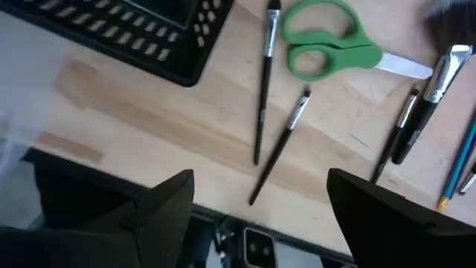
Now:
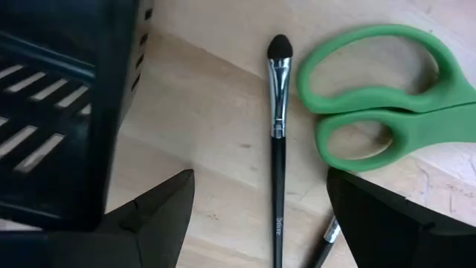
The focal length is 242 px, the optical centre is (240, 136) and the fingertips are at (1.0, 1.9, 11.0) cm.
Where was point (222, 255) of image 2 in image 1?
[225, 138]
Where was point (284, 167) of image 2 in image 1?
[269, 77]
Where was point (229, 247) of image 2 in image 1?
[230, 132]
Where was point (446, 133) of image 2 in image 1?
[355, 62]
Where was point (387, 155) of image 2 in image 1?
[324, 72]
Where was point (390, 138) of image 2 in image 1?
[328, 64]
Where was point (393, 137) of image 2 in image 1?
[328, 62]
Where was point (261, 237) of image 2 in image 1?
[250, 125]
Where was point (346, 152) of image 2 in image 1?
[303, 70]
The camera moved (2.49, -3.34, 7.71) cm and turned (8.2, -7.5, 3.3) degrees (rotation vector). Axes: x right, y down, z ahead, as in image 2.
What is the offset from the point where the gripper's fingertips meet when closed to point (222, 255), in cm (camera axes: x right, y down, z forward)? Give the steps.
Match in image 1: (225, 138)
Lens distortion: small
Without the rotation = (225, 138) rotated by (-8.2, 7.5, -3.3) degrees = (258, 173)
Shift in y = 173 - 255 = -82 px
Pixels from centre = 173 - 136 = 37 px
Depth = (focal length × move down - pixels from centre × move ahead) / shift = (242 × (-3.34) - 37 × 7.71) / (-82) = (-808.28 - 285.27) / (-82) = -1093.55 / (-82) = 13.3 cm
Right of the camera = (x - centre x) × depth / focal length = (222 - 240) × 13.3 / 242 = -1.0 cm
Down from the camera = (y - centre y) × depth / focal length = (255 - 136) × 13.3 / 242 = 6.5 cm
From the fingertips = (right, down, depth) - fingertips = (-1.0, 6.5, 13.3) - (1.0, 1.9, 11.0) = (-2.0, 4.6, 2.3) cm
Between the fingers? no
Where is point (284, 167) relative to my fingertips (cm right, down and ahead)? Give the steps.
Match in image 1: (269, 77)
Lens distortion: small
Without the rotation = (269, 77) rotated by (-8.2, 7.5, -3.3) degrees = (298, 109)
Shift in y = 109 - 167 = -58 px
Pixels from centre = 109 - 136 = -27 px
Depth = (focal length × move down - pixels from centre × move ahead) / shift = (242 × (-3.34) - (-27) × 7.71) / (-58) = (-808.28 - (-208.17)) / (-58) = -600.11 / (-58) = 10.3 cm
Right of the camera = (x - centre x) × depth / focal length = (284 - 240) × 10.3 / 242 = 1.9 cm
Down from the camera = (y - centre y) × depth / focal length = (167 - 136) × 10.3 / 242 = 1.3 cm
From the fingertips = (right, down, depth) - fingertips = (1.9, 1.3, 10.3) - (1.0, 1.9, 11.0) = (0.9, -0.6, -0.7) cm
Between the fingers? yes
